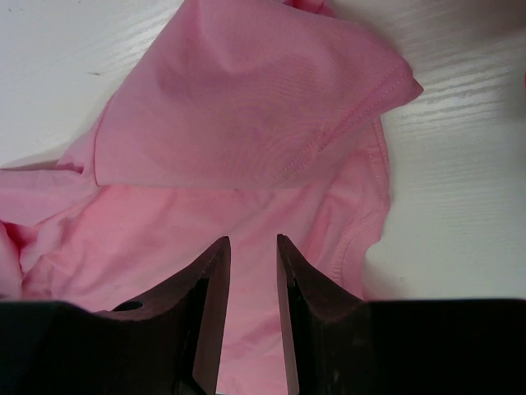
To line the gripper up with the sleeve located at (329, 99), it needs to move 0.04 m right.
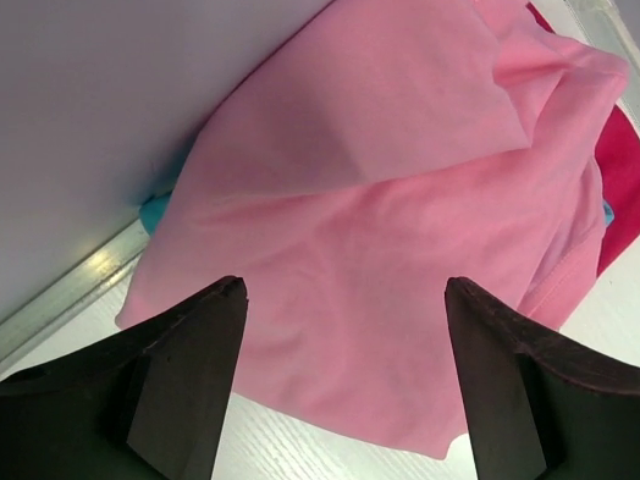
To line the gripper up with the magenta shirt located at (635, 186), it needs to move 0.19 m right.
